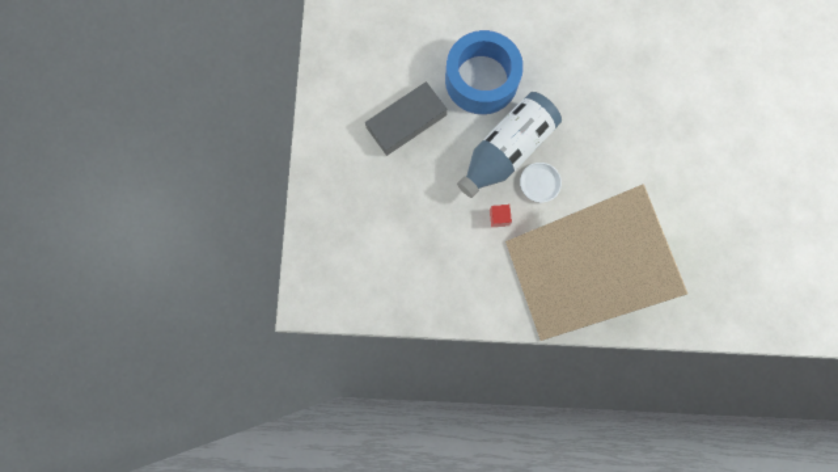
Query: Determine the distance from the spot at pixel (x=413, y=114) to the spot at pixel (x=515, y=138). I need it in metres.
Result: 0.152m
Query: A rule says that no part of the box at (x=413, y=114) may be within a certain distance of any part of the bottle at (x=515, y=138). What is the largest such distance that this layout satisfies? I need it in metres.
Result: 0.070m
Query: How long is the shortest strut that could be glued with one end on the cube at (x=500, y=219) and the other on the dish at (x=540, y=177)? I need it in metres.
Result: 0.030m
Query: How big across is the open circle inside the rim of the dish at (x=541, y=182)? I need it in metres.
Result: 0.056m
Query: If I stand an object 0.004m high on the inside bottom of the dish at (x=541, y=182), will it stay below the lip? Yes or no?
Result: yes
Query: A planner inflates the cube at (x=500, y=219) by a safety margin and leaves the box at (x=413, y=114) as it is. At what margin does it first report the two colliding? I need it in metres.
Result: 0.151m
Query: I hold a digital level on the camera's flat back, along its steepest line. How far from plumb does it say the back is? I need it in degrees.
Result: 79 degrees
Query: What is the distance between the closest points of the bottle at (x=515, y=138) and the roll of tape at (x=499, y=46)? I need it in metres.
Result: 0.016m
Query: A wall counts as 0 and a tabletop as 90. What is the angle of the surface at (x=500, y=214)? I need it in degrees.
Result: 90 degrees
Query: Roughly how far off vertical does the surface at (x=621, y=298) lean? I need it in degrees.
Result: 55 degrees
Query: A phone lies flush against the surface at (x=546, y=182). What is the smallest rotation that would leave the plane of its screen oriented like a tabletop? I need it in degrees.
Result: 0 degrees
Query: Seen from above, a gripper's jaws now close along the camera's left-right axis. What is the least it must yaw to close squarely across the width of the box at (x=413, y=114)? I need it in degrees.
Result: 54 degrees
